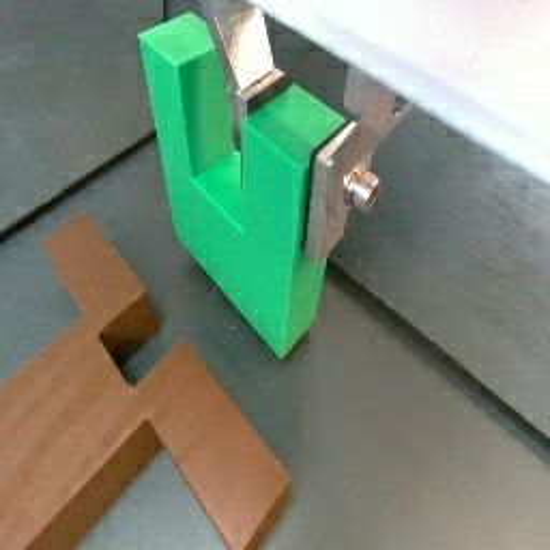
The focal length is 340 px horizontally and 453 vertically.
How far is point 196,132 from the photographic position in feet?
0.575

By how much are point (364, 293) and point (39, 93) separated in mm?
269

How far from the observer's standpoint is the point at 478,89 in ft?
0.201

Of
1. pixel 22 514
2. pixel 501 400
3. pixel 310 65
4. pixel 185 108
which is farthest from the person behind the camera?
pixel 310 65

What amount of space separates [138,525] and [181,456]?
0.134 feet

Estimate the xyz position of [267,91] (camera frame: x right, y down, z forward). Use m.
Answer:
(0.000, -0.057, 0.138)

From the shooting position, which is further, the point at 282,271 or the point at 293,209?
the point at 282,271

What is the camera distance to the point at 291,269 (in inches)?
5.98

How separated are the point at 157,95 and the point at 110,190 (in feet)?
0.410

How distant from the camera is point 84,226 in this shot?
21.1 centimetres

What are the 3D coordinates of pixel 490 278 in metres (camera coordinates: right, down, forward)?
(0.120, 0.000, 0.181)

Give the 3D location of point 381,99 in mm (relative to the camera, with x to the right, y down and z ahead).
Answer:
(35, -42, 105)

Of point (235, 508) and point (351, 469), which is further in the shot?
point (351, 469)

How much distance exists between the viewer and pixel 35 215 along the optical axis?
26.2cm

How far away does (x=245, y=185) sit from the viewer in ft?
0.492

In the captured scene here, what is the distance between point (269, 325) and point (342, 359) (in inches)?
1.87

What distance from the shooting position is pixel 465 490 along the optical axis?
163mm

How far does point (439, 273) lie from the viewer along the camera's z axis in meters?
0.193

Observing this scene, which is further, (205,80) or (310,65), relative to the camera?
(310,65)

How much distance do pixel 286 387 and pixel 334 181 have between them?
102mm

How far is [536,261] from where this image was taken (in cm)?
17.2

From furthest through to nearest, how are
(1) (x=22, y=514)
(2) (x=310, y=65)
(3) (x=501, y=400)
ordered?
(2) (x=310, y=65)
(3) (x=501, y=400)
(1) (x=22, y=514)

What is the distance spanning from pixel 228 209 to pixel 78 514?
0.408 feet
